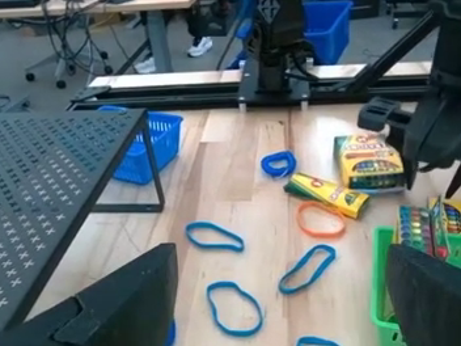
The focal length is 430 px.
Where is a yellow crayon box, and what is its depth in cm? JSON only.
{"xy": [309, 188], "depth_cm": 52.4}
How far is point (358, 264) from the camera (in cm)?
44.0
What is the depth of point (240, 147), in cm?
65.0
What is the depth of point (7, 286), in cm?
26.2
